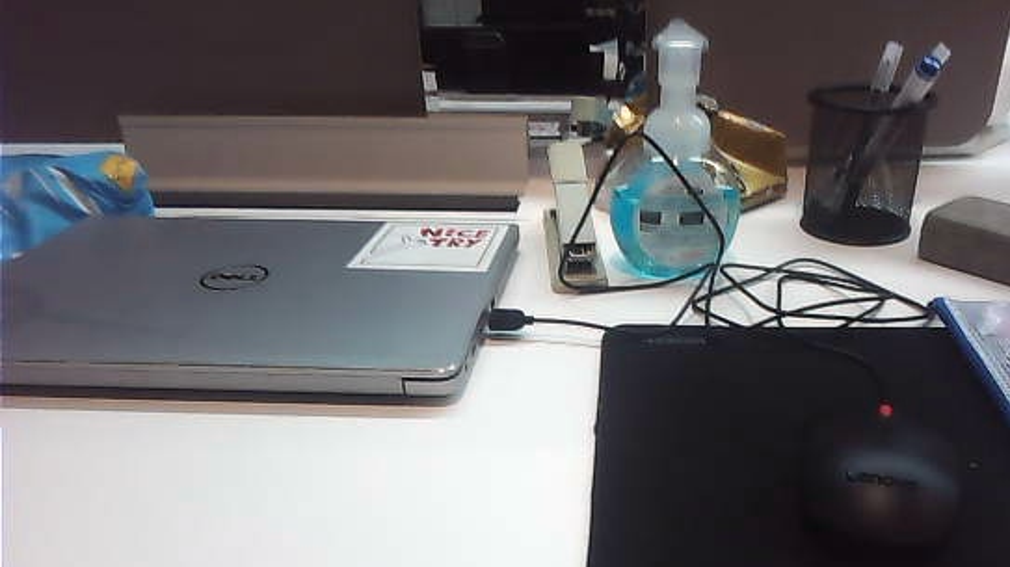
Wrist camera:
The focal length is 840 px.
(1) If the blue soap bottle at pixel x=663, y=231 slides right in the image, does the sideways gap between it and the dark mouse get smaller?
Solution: yes
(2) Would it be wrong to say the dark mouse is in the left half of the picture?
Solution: yes
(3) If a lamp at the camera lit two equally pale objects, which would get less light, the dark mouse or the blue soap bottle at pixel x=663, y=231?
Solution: the blue soap bottle
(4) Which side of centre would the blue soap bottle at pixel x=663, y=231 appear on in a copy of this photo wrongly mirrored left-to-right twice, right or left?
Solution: right
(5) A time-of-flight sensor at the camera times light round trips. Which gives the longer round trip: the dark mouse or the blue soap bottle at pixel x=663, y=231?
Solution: the blue soap bottle
